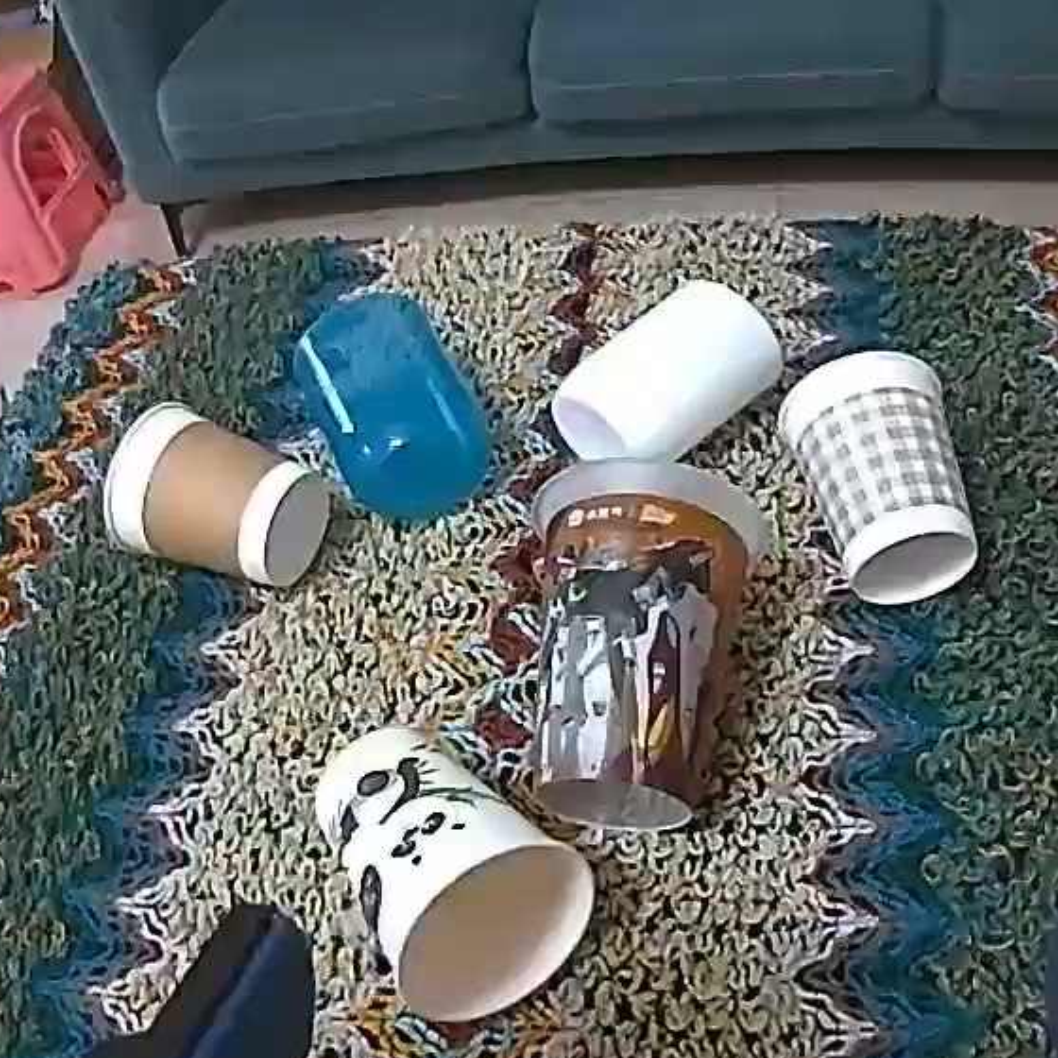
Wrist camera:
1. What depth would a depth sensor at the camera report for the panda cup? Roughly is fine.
About 33 cm.
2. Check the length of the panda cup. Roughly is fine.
About 10 cm.
